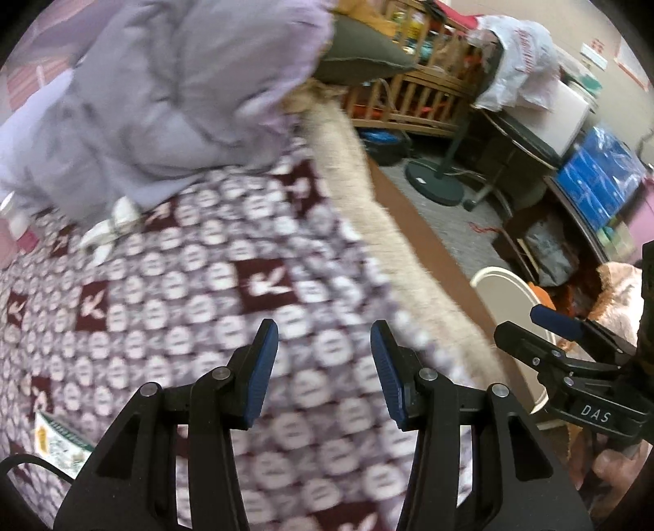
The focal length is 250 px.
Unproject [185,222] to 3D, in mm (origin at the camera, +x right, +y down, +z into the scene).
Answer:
(-147, -47, 237)

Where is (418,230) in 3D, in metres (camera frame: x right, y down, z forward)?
(0.109, -0.042, 0.273)

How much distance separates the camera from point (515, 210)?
3.566 ft

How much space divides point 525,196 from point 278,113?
1442 millimetres

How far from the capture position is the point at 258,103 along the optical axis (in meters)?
0.193

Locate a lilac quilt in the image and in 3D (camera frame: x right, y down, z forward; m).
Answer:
[172, 94], at (-0.158, -0.180, 0.181)

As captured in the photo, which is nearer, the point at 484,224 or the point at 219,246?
the point at 219,246

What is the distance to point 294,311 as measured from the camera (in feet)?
0.650

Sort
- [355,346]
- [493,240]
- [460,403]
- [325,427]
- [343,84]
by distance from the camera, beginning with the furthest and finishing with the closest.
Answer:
[493,240], [343,84], [355,346], [325,427], [460,403]

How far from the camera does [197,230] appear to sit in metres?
0.234

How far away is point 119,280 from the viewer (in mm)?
197

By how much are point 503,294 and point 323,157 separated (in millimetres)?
425

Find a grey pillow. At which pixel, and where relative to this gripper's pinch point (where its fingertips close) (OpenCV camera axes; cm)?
(364,53), offset (5.3, -30.9, 10.4)

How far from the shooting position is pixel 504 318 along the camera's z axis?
1.395 ft

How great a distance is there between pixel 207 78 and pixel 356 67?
19.6 cm

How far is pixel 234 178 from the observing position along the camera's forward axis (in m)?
0.265

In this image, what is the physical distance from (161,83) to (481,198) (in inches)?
51.63

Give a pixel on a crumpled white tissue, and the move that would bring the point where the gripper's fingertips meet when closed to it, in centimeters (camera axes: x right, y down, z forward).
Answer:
(108, 233), offset (-23.9, -7.2, 7.3)

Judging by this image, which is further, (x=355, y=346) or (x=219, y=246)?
(x=219, y=246)

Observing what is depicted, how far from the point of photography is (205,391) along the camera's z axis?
6.7cm

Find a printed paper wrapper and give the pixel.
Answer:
[61,445]
